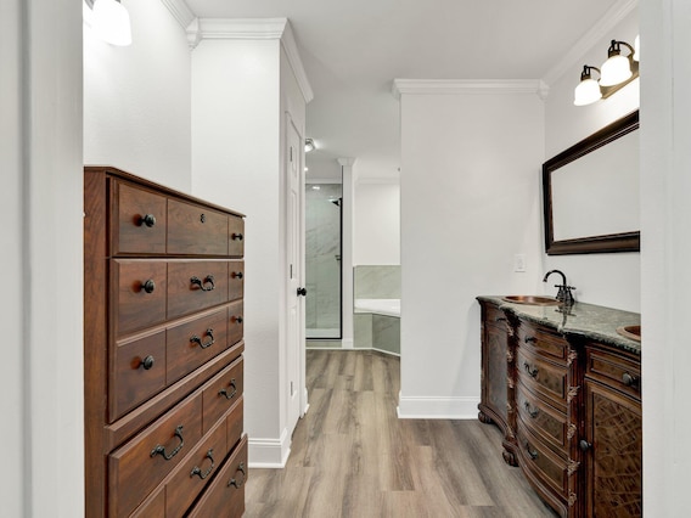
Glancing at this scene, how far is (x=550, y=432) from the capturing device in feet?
5.42

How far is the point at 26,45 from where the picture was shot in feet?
1.29

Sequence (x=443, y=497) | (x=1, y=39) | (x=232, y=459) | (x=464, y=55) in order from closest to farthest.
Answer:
(x=1, y=39) → (x=232, y=459) → (x=443, y=497) → (x=464, y=55)

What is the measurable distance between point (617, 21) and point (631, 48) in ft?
0.99

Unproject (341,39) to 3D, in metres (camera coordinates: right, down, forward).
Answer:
(-0.02, -1.35, 2.27)

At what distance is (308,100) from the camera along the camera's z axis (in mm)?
3008

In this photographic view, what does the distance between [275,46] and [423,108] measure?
1.22 meters

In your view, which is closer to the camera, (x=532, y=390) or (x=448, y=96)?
(x=532, y=390)

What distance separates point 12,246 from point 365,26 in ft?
7.44

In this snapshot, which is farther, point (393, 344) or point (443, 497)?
point (393, 344)

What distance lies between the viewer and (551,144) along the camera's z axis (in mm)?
2676

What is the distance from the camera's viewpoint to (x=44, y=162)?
1.35ft

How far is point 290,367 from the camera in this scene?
2.46 meters

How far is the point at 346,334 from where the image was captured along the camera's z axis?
5068 millimetres

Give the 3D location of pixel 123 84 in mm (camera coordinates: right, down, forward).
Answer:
(-936, -740, 1609)

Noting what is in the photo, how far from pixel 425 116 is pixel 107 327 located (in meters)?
2.63

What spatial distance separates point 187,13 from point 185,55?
0.21 meters

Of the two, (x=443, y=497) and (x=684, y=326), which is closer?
(x=684, y=326)

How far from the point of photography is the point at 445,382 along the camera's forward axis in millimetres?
2788

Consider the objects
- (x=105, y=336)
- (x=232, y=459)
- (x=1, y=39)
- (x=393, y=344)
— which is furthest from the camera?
(x=393, y=344)

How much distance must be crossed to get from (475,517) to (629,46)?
2.40 m

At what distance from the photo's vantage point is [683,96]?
394mm

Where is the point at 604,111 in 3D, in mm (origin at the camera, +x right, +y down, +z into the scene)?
(1527, -872, 2100)
